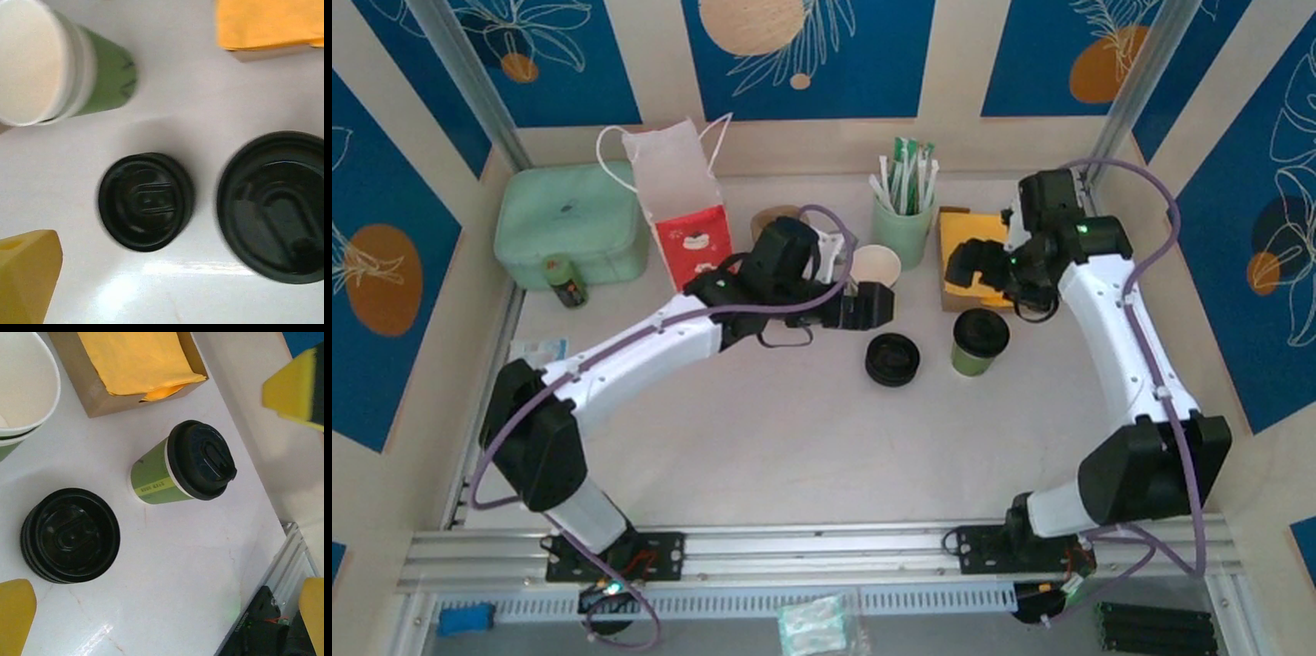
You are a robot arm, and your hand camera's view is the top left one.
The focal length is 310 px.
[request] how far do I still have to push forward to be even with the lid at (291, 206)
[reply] about 6.1 cm
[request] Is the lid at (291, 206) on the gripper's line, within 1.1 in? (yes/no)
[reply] no
